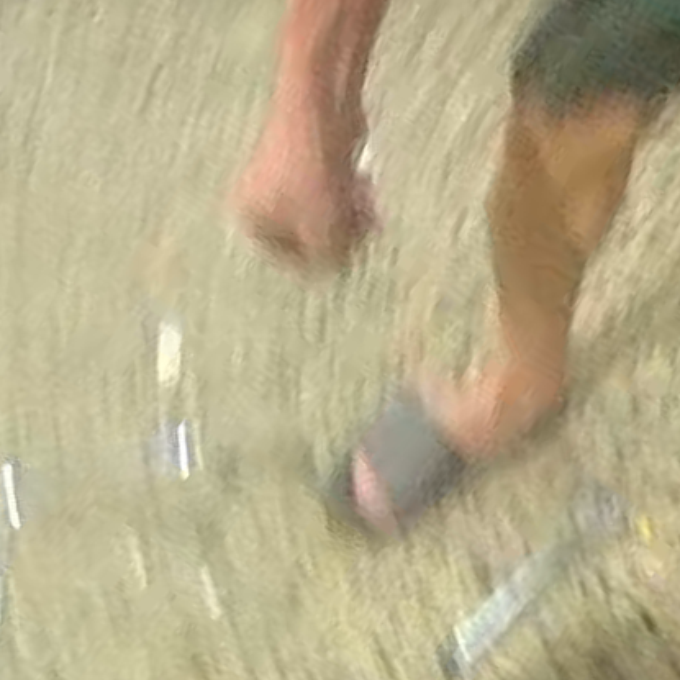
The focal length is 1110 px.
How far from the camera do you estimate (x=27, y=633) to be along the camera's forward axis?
991 mm

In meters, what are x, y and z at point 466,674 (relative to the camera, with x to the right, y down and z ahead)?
(0.104, 0.275, 0.914)

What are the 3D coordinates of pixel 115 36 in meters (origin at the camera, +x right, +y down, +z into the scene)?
(-0.302, -0.411, 1.529)

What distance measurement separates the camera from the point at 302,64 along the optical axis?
1.790ft

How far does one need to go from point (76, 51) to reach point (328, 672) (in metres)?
0.948

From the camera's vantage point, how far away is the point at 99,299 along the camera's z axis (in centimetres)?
123.2

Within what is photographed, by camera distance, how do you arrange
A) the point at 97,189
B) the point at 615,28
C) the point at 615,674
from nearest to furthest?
1. the point at 615,28
2. the point at 615,674
3. the point at 97,189

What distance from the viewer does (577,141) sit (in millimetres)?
733

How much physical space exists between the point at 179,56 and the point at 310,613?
78.1cm

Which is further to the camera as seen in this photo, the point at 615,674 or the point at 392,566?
the point at 392,566

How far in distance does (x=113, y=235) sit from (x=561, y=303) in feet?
1.841

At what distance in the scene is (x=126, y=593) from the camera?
100.2 centimetres

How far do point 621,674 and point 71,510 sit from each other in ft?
1.711

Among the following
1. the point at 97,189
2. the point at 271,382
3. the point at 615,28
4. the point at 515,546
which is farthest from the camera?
the point at 97,189

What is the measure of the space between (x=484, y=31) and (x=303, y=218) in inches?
35.29

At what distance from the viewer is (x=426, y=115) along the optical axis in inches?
53.72

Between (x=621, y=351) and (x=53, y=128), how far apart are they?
2.585 ft

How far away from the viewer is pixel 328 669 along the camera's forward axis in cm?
94.6

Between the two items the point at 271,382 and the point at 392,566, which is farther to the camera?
the point at 271,382

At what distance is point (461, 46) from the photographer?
1.428 m

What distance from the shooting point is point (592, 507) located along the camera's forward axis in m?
0.992

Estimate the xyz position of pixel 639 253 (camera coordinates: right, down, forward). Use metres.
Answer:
(0.323, -0.094, 1.176)

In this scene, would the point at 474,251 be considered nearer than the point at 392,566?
No
